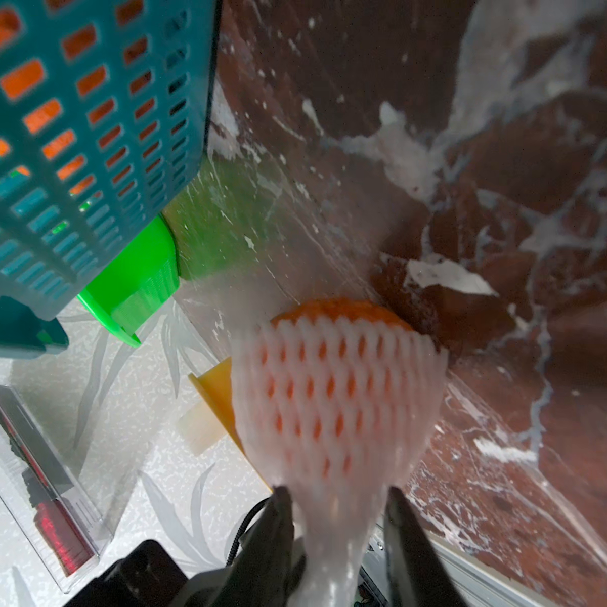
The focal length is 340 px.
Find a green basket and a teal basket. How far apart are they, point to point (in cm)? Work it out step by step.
Green basket: at (134, 285), depth ≈ 32.9 cm
Teal basket: at (33, 108), depth ≈ 7.2 cm
Difference in the image plane ≈ 13.0 cm
Depth difference = 32.9 − 7.2 = 25.7 cm
Distance = √(difference in the image plane² + depth difference²) = √(13.0² + 25.7²) = 28.8 cm
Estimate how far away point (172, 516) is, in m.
0.703
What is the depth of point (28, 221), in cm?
9.4
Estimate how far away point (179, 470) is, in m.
0.722
